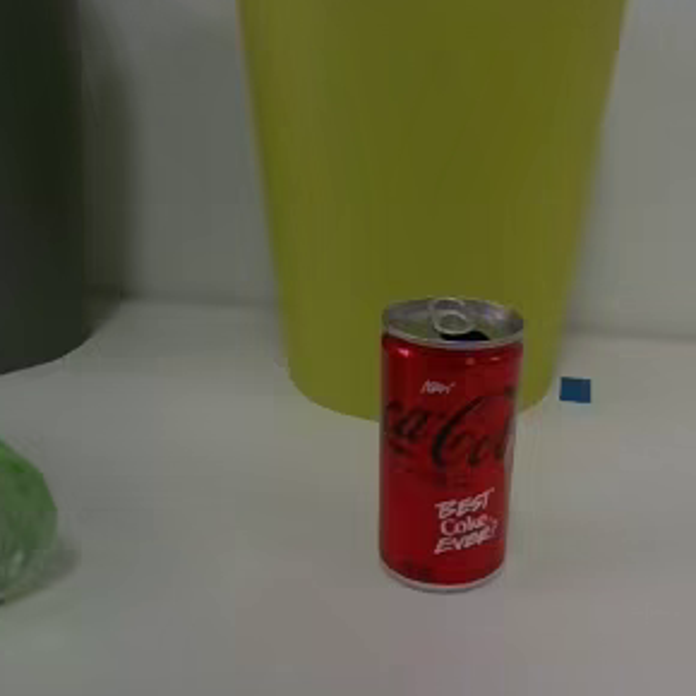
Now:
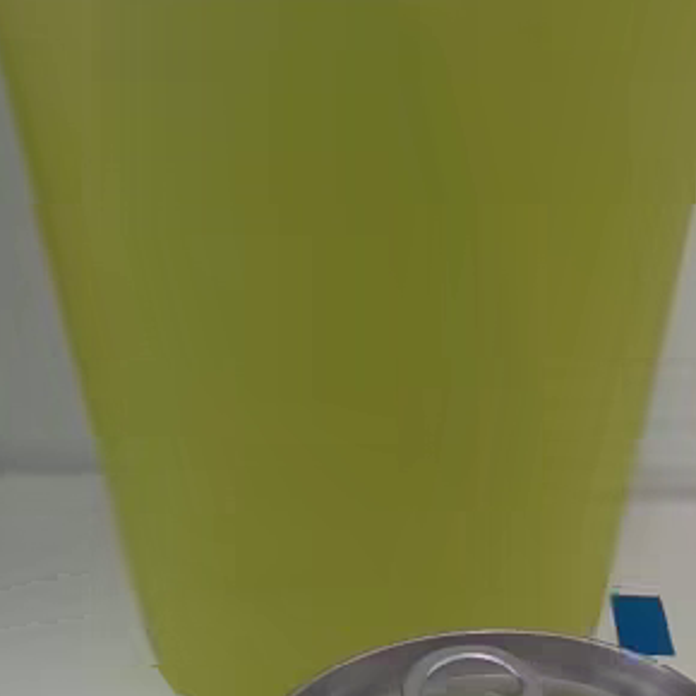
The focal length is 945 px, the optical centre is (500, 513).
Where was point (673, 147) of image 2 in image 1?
[573, 107]
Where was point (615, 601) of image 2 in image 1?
[563, 380]
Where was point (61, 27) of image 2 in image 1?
[289, 49]
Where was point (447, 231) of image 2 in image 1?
[458, 146]
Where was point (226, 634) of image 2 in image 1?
[341, 360]
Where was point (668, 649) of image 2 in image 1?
[587, 401]
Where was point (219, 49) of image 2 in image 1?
[360, 62]
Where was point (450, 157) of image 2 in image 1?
[459, 111]
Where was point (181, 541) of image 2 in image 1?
[321, 306]
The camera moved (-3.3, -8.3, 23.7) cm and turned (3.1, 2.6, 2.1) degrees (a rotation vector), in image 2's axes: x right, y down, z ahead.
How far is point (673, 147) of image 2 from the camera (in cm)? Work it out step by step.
Match in image 1: (573, 107)
Lens distortion: small
Corrected for the turn = (573, 107) rotated by (-3.1, -2.6, -2.1) degrees = (515, 165)
Parallax in x = 515 - 673 = -158 px
Pixels from centre = 515 - 500 = 15 px
Depth = (focal length * move right - pixels from centre * move ahead) / parallax = (945 * (-3.3) - 15 * 23.7) / (-158) = (-3118.5 - 355.5) / (-158) = -3474 / (-158) = 22.0 cm
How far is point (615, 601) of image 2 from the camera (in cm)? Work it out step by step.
Match in image 1: (563, 380)
Lens distortion: small
Corrected for the turn = (563, 380) rotated by (-3.1, -2.6, -2.1) degrees = (516, 431)
Parallax in y = 431 - 601 = -170 px
Pixels from centre = 431 - 513 = -82 px
Depth = (focal length * move down - pixels from centre * move ahead) / parallax = (945 * (-8.3) - (-82) * 23.7) / (-170) = (-7843.5 - (-1943.4)) / (-170) = -5900.1 / (-170) = 34.7 cm
